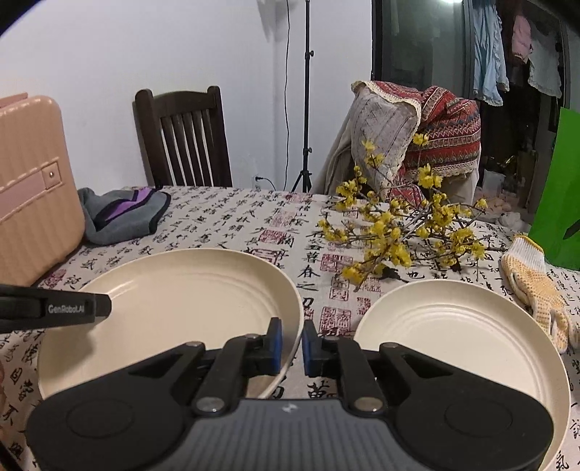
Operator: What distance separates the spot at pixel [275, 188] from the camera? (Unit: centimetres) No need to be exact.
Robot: 174 cm
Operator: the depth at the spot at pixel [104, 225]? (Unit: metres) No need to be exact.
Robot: 0.35 m
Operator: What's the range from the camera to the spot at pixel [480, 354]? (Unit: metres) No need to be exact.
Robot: 0.18 m
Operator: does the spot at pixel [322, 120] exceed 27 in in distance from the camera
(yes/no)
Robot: yes
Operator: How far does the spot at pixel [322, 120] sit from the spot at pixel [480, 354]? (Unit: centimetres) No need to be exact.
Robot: 155 cm
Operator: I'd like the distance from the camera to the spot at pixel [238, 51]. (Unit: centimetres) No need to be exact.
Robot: 94 cm
